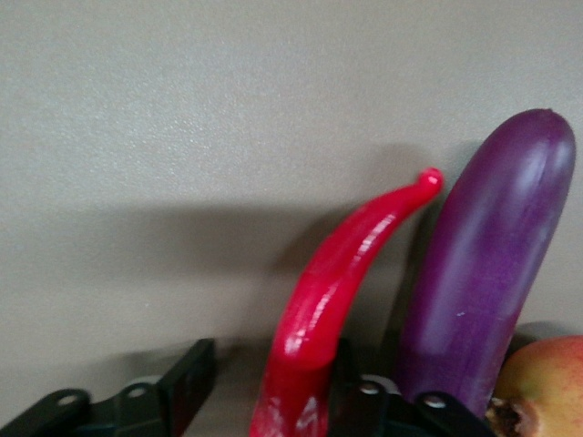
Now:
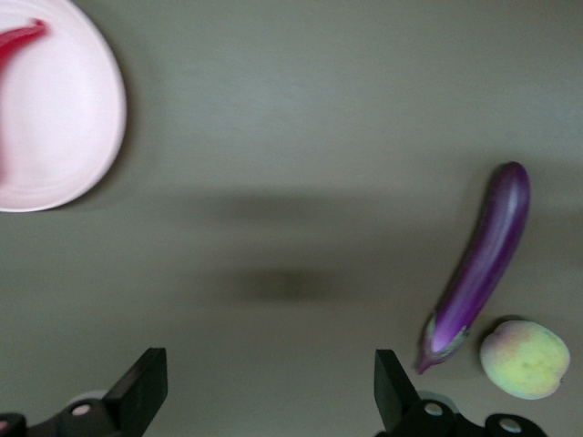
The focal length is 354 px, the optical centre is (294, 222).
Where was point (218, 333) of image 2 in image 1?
out of view
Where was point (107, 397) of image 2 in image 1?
on the gripper
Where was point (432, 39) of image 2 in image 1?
out of view
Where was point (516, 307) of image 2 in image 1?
out of view
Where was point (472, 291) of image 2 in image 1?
out of view
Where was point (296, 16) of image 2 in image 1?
out of view
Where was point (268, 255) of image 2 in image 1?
out of view
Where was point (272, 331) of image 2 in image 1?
out of view
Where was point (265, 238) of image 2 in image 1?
out of view
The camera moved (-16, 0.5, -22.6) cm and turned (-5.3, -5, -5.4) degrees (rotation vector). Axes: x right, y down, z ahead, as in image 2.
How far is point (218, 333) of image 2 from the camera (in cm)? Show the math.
In image 1: out of view, so can't triangulate
Depth by eye ≈ 38.2 cm
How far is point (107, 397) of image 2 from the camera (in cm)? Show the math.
In image 1: it moves with the camera, so can't triangulate
Depth by eye ≈ 11.5 cm
